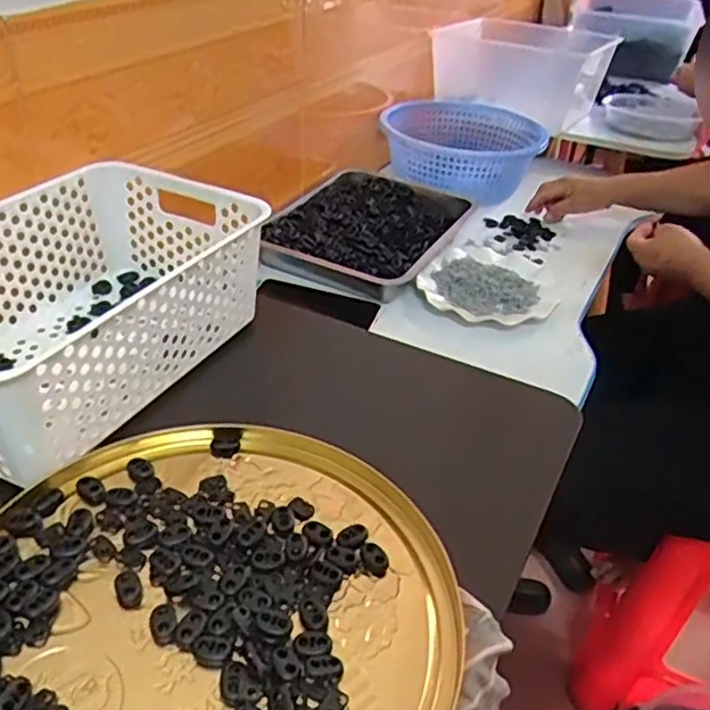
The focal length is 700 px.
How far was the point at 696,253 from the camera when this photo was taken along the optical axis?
810 millimetres

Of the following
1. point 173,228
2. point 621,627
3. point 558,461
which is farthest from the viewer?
point 621,627

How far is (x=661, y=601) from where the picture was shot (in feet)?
3.379

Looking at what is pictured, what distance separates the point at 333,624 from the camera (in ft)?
1.324

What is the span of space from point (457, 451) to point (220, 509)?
0.924 feet

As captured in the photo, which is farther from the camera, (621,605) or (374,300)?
(621,605)

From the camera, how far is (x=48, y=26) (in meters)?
0.594

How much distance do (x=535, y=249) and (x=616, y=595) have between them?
584 mm

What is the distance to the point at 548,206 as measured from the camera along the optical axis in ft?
3.786

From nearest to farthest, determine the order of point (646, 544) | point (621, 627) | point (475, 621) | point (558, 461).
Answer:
point (475, 621), point (558, 461), point (646, 544), point (621, 627)

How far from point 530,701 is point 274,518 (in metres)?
0.896

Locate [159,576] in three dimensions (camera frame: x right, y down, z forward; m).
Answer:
(-0.118, 0.134, 0.422)

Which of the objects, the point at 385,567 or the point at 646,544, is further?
the point at 646,544

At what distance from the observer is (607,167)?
1.488 m

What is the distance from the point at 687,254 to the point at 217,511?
0.634 meters

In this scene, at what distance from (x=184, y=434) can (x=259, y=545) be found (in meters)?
0.122

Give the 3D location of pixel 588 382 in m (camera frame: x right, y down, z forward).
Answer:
(0.284, 0.034, 0.849)

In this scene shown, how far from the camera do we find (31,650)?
0.385 m

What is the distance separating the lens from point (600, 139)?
1.340 m

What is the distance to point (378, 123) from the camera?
3.868 ft

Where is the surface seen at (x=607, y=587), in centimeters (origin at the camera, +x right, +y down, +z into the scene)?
(42.3, 39.0, 117.2)

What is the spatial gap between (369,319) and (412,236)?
0.173m
